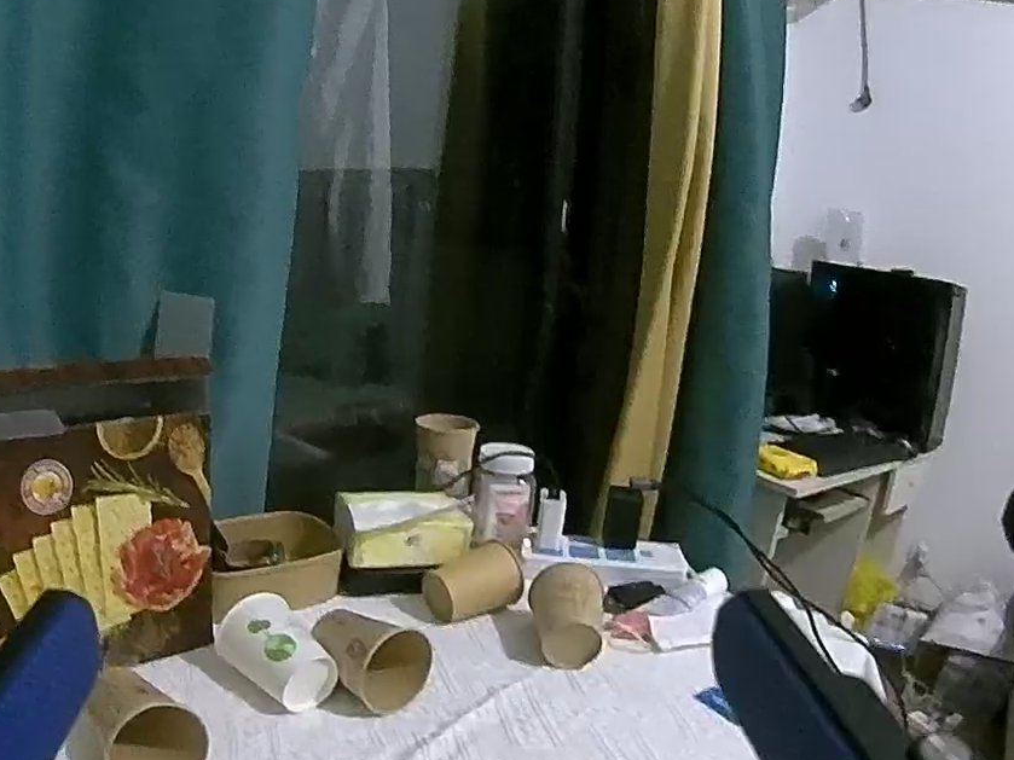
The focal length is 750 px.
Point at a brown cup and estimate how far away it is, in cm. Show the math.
Location: (381, 661)
Edge pixels: (331, 610), (418, 693)
Size in pixels = √((418 − 331)² + (693 − 610)²) = 120 px
Real size ≈ 9.8 cm
Depth = focal length × real size / size in pixels = 750 × 9.8 / 120 = 61.3 cm
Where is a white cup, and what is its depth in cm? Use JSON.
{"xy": [266, 644], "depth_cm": 53.4}
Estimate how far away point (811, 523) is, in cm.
132.4
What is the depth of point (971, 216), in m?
1.651
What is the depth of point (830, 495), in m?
1.440
